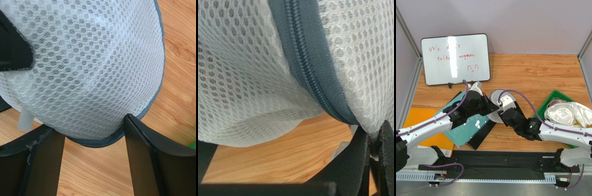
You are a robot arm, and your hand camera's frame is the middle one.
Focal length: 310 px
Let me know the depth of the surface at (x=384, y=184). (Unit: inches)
2.9
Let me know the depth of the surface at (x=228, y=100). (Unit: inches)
6.2
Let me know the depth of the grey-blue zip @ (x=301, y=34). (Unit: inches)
4.3
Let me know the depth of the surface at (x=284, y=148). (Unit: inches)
12.1
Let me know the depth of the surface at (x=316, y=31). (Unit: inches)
4.2
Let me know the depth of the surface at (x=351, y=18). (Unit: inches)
4.3
